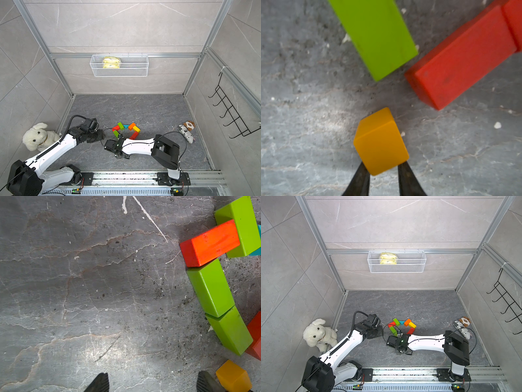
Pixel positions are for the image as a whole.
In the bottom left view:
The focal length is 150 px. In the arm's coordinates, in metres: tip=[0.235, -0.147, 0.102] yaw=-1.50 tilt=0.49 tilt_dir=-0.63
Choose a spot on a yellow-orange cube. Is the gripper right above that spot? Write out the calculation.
Yellow-orange cube: pixel (233, 378)
Where the gripper would land: (128, 335)
Error right in the picture ≈ 0.138 m
Error up in the picture ≈ -0.065 m
Picture right, in the arm's axes = (cos(yaw), sin(yaw)) = (cos(-1.50), sin(-1.50)) = (0.071, -0.997)
Picture up, in the arm's axes = (-sin(yaw), cos(yaw)) = (0.997, 0.071)
Move = error right * picture right + error up * picture up = 0.138 * (0.071, -0.997) + (-0.065) * (0.997, 0.071) = (-0.055, -0.142) m
Target = tip + move = (0.235, -0.147) + (-0.055, -0.142) = (0.180, -0.289) m
Distance to move = sqrt((-0.055)^2 + (-0.142)^2) = 0.152 m
Lined up (within 0.02 m)? 0.152 >= 0.02, so no
